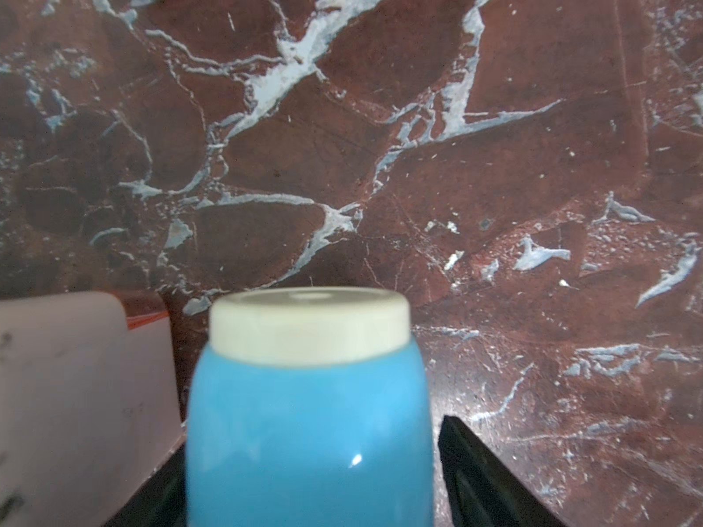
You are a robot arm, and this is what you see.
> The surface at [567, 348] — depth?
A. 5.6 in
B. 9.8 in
A.
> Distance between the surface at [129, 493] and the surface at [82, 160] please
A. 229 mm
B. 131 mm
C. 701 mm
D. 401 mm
B.
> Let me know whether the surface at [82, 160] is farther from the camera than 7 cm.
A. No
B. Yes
B.
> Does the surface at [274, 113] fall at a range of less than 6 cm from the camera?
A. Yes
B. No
B.
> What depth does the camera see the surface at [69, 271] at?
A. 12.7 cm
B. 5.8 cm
A.
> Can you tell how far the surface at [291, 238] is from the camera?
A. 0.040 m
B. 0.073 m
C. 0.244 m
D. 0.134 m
D.
